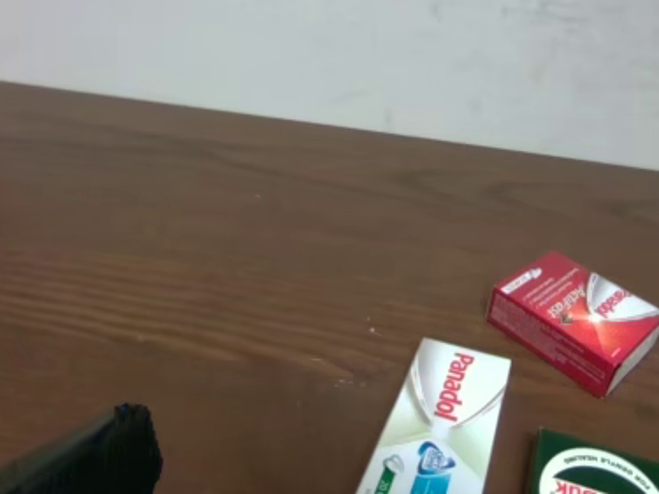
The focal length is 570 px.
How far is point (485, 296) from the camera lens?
0.39 m

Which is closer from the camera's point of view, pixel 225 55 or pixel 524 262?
pixel 524 262

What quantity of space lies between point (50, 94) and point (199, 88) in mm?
164

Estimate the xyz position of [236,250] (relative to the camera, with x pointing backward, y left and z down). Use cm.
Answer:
(-42.5, 6.5, 0.2)

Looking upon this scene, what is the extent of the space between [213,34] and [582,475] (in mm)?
522

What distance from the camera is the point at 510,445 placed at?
11.33 inches

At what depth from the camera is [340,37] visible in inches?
22.12

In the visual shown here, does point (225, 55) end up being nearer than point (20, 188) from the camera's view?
No

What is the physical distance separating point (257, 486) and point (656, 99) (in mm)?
506

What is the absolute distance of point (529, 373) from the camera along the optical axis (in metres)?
0.33

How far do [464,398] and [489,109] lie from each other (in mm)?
374

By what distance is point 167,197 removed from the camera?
0.48m

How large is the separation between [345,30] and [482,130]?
0.566 feet

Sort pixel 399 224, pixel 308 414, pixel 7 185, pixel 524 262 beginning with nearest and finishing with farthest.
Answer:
pixel 308 414
pixel 524 262
pixel 399 224
pixel 7 185

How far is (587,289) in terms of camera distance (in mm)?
345

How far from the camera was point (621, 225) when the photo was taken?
1.538ft

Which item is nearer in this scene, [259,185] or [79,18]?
[259,185]

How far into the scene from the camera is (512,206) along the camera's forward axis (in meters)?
0.49

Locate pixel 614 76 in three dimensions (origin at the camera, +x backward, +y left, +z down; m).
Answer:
(-0.520, -0.279, -0.168)

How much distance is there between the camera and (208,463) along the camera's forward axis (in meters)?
0.28

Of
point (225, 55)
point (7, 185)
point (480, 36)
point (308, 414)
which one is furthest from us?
point (225, 55)

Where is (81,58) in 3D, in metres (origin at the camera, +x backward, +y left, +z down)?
(-0.638, 0.258, -0.199)

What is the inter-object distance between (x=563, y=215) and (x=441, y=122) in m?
0.17
